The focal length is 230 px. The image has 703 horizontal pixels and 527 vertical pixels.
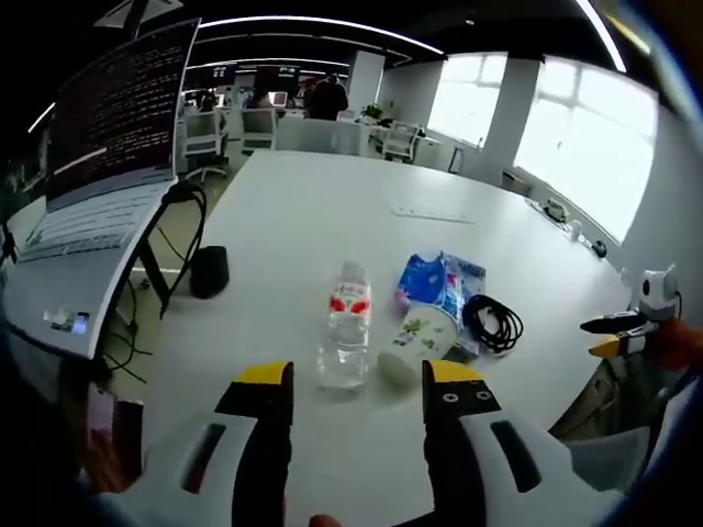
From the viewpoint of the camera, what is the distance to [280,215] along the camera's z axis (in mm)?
470

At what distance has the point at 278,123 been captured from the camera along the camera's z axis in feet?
3.06

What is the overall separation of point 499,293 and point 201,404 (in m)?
0.51

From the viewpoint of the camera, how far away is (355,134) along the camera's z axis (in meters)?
1.05

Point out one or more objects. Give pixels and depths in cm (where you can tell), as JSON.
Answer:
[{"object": "black box", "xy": [208, 270], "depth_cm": 27.6}, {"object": "white paper cup", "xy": [415, 342], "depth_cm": 22.0}, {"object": "white table", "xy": [319, 209], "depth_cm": 52.5}, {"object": "laptop", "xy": [88, 198]}, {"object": "thin flat strip", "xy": [432, 214], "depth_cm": 62.8}, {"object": "clear water bottle", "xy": [345, 327]}]

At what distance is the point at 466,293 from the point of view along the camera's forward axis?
36.0cm

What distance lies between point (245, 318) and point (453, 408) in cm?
26.5

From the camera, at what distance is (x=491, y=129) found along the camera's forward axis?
8.321 feet

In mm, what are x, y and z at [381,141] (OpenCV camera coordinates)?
(348, -1811, 3152)

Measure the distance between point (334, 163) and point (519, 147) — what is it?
2733 millimetres

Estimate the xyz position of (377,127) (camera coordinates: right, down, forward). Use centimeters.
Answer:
(27.2, -194.5, 297.7)

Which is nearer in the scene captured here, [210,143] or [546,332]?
[546,332]

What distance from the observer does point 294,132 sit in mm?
973

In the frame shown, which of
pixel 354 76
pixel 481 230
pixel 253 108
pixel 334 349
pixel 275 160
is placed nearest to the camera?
pixel 334 349

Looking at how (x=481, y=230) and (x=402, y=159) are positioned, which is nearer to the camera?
(x=481, y=230)

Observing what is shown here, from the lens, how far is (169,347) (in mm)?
196

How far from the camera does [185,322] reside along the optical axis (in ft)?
0.75

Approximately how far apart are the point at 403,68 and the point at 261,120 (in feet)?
15.49
